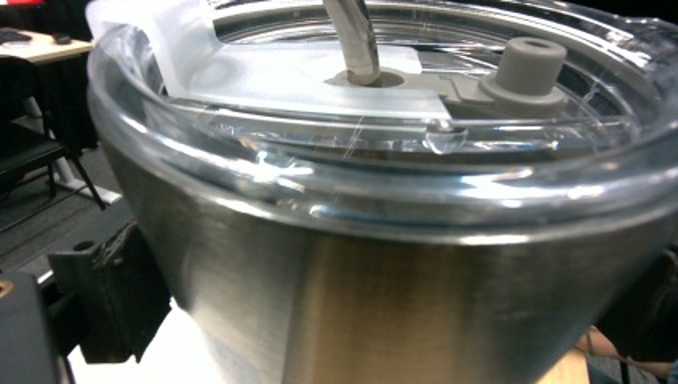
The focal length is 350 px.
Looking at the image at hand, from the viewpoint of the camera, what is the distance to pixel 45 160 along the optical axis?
128.2 cm

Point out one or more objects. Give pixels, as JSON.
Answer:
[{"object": "metal straw", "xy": [357, 39]}]

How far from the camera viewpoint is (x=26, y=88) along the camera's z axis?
3.819ft

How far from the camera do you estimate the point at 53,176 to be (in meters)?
1.652

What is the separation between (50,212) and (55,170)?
0.809ft

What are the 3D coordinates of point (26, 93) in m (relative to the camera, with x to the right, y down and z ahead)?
(-1.065, -0.336, 1.173)

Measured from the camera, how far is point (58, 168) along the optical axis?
5.514 feet

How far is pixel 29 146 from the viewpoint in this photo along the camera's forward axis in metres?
1.296

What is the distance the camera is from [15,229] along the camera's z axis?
1.467 meters

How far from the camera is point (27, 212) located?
1.556 metres

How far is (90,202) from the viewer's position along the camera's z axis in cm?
164.0

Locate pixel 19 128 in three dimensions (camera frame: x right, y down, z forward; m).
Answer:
(-1.286, -0.256, 1.389)
